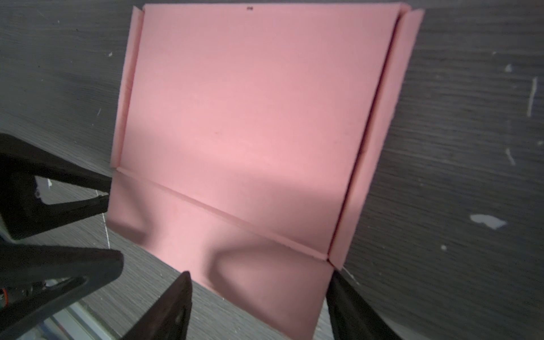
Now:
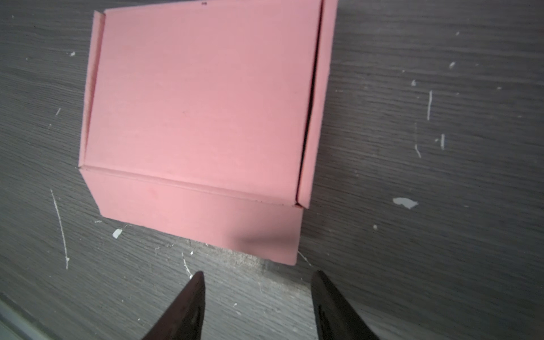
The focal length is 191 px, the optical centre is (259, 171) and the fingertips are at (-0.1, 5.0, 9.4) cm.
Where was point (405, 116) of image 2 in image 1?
[494, 111]
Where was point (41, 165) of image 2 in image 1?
[86, 163]
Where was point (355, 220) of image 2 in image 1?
[417, 238]
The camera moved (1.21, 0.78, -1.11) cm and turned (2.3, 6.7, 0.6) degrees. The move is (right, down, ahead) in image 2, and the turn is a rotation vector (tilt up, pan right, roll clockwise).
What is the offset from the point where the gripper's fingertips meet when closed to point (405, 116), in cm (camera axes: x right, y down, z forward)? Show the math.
Match in image 1: (494, 111)
Lens distortion: small
With the camera's turn undone = (494, 111) rotated by (-2.3, -6.7, -0.6) degrees = (442, 124)
Parallax in x = 442 - 405 = 37 px
Pixels from centre = 442 - 259 = 183 px
Depth = (focal length * move right - pixels from centre * move ahead) / parallax = (191 * 1.21 - 183 * (-1.11)) / 37 = (231.11 - (-203.13)) / 37 = 434.24 / 37 = 11.7 cm
Right of the camera ≈ 9.0 cm
Down from the camera ≈ -3.2 cm
From the fingertips = (right, down, depth) - fingertips = (9.0, -3.2, 11.7) - (-0.1, 5.0, 9.4) = (9.1, -8.2, 2.3) cm
Would closing now pinch that exact spot? no
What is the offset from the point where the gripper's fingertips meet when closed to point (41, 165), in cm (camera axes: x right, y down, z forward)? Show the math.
Match in image 1: (86, 163)
Lens distortion: small
With the camera's turn undone = (86, 163) rotated by (-2.3, -6.7, -0.6) degrees = (40, 172)
Parallax in y = 172 - 165 = 7 px, too small to triangulate
Depth ≈ 20.3 cm
Right of the camera = (x - centre x) * depth / focal length = (41 - 259) * 20.3 / 191 = -23.2 cm
Down from the camera = (y - centre y) * depth / focal length = (165 - 171) * 20.3 / 191 = -0.6 cm
From the fingertips = (right, down, depth) - fingertips = (-23.2, -0.6, 20.3) - (-0.1, 5.0, 9.4) = (-23.1, -5.6, 10.9) cm
Would closing now pinch that exact spot? no
